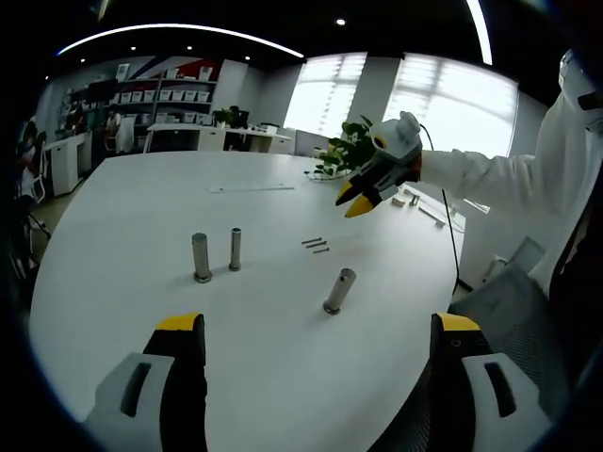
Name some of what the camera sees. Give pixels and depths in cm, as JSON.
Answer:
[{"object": "potted plant", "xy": [348, 152], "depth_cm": 86.9}]

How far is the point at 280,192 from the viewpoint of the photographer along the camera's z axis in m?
0.601

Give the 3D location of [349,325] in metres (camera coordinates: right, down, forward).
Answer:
(0.044, 0.125, 0.238)

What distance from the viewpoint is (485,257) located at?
1667 mm

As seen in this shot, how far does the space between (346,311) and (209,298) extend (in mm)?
181

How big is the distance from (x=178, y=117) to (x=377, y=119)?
436.6 centimetres

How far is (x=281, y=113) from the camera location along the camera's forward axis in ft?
13.258

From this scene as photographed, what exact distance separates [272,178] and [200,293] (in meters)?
0.571

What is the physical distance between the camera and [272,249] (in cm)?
34.0

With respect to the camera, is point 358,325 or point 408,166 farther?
point 408,166

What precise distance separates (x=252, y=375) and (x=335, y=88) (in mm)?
3932

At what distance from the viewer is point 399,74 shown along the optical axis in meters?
2.053

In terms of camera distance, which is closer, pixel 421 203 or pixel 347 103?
pixel 421 203

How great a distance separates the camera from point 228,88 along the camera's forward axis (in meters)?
3.840

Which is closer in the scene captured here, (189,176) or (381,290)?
(381,290)

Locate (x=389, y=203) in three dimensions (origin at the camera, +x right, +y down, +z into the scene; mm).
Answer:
(347, -123, 884)

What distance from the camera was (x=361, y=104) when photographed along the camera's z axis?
101.39 inches

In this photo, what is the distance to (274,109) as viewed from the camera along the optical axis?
4.170m
